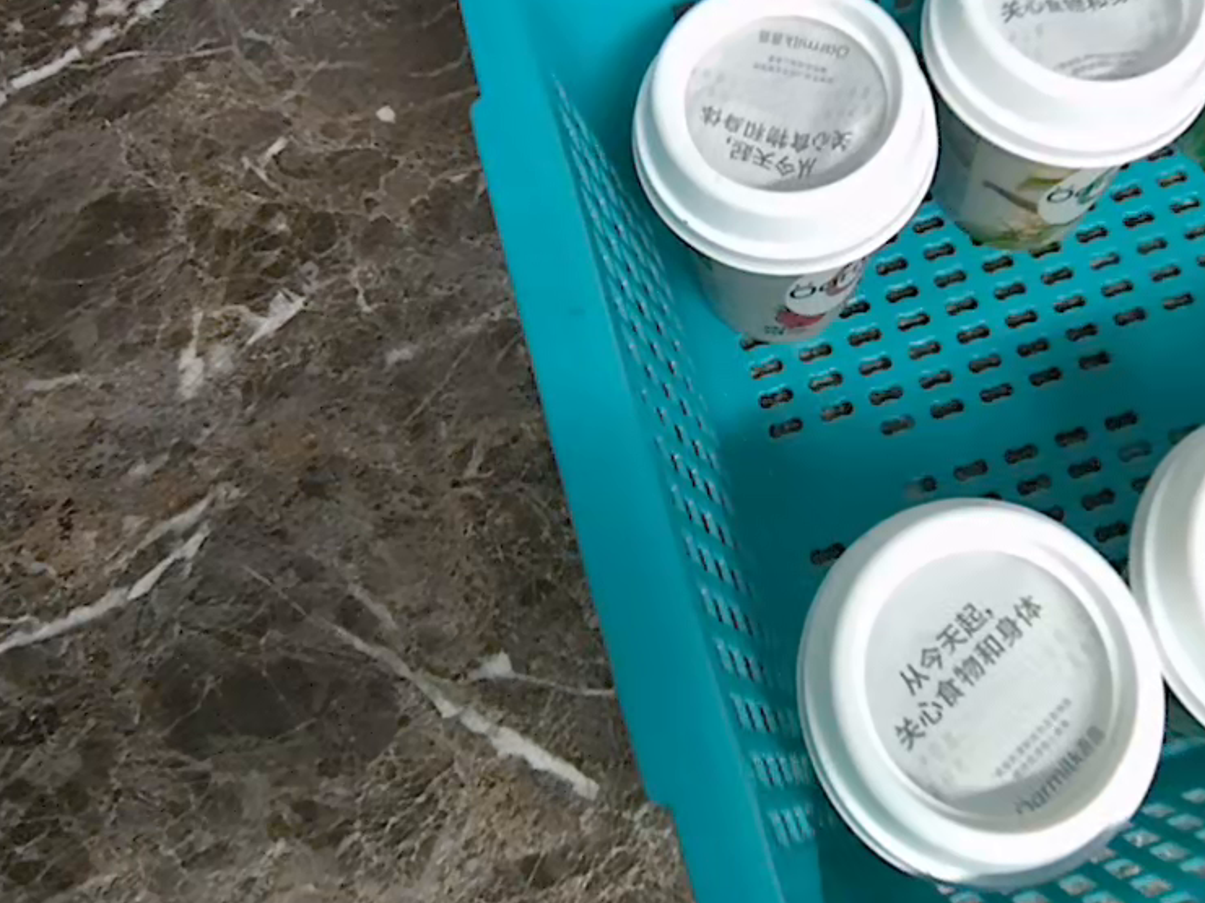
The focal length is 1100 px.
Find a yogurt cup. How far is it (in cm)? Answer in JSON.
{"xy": [784, 103], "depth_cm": 26.4}
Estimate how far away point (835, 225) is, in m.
0.248
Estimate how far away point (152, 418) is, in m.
0.323
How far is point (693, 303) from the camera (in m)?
0.318
